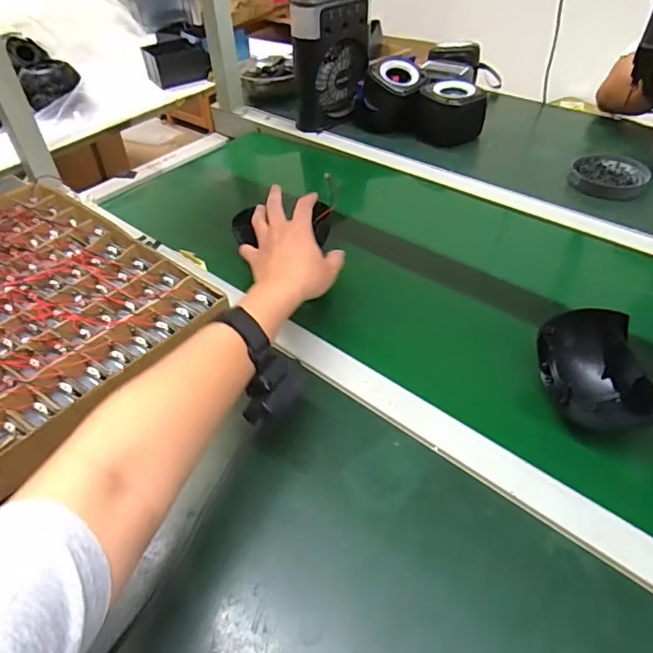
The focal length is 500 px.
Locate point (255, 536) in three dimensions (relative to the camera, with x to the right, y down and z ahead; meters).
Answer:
(-0.061, 0.180, 0.427)

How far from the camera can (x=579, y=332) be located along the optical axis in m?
0.54

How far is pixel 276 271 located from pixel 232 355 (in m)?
0.12

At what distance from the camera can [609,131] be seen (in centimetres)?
107.9

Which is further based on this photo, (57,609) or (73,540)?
(73,540)

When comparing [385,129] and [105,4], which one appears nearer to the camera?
[385,129]

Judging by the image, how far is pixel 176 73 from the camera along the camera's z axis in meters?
1.23

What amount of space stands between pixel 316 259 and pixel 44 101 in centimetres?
90.1

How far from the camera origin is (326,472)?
46.8 cm

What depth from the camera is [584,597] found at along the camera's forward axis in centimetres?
39.2

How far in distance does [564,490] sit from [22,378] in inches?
20.84

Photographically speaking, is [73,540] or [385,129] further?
[385,129]

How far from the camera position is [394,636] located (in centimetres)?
37.2

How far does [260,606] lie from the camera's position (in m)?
0.39

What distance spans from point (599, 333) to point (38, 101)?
1.16 metres

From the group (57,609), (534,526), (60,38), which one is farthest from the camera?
(60,38)

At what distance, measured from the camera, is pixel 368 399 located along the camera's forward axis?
0.53 meters

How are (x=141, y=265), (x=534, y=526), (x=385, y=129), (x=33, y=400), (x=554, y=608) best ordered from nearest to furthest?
(x=554, y=608) < (x=534, y=526) < (x=33, y=400) < (x=141, y=265) < (x=385, y=129)

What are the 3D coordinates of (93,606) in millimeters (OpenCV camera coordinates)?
(-120, 144, 253)

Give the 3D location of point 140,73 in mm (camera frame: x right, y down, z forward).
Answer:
(-489, -662, 1312)

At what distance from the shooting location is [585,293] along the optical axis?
3.413 ft

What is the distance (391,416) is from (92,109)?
1008 millimetres

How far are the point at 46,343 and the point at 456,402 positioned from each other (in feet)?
1.61
